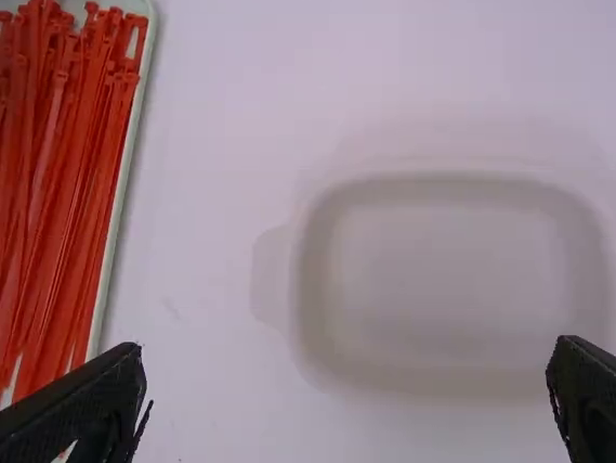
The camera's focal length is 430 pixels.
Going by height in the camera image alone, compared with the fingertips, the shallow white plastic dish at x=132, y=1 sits higher.
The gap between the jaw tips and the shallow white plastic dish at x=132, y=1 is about 14.7 in.
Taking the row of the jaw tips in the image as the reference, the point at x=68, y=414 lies below it.
